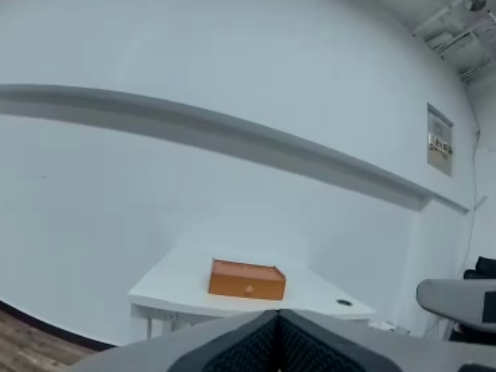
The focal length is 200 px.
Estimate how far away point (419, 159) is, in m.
1.372
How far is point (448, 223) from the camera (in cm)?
159.7
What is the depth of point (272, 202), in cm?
120.8
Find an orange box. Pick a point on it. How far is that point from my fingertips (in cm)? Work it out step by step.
Where the fingertips would meet: pixel (290, 305), depth ≈ 11.0 cm
Orange box: pixel (247, 279), depth ≈ 61.1 cm
Forward = object depth - fingertip depth = 61.1 - 11.0 = 50.1 cm
Right of the fingertips ≈ -9.9 cm
Down from the fingertips ≈ 15.7 cm
Total distance = sqrt(forward^2 + right^2 + down^2) = sqrt(50.1^2 + (-9.9)^2 + 15.7^2) = 53.4 cm
